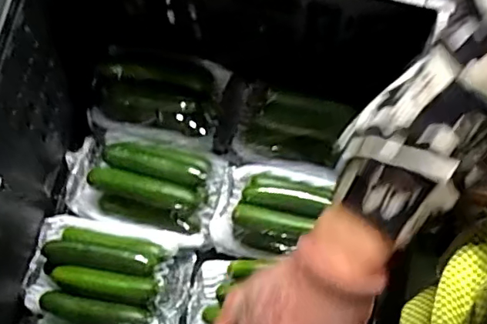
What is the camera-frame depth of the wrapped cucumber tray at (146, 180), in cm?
60.3
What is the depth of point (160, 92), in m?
0.60
